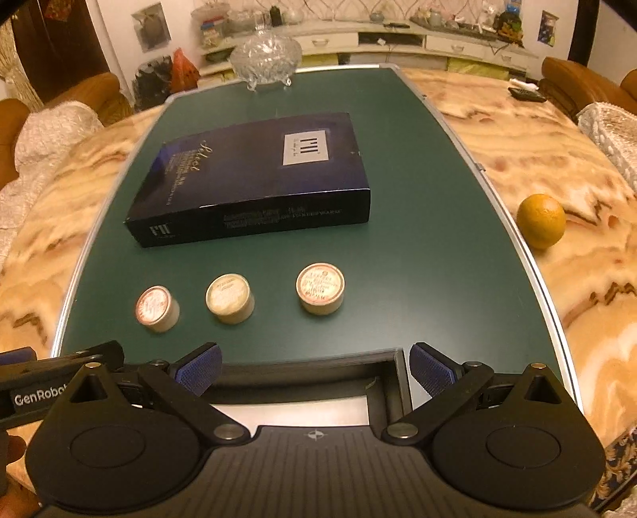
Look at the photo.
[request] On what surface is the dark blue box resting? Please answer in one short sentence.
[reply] The dark blue box is resting on a dark green board with a light border.
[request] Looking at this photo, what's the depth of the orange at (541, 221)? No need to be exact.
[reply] around 26 cm
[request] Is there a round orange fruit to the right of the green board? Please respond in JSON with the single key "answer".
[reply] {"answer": "yes"}
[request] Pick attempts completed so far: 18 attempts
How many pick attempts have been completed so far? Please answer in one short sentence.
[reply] A total of 18 pick attempts have been completed so far.
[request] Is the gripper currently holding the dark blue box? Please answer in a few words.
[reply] No, it is not.
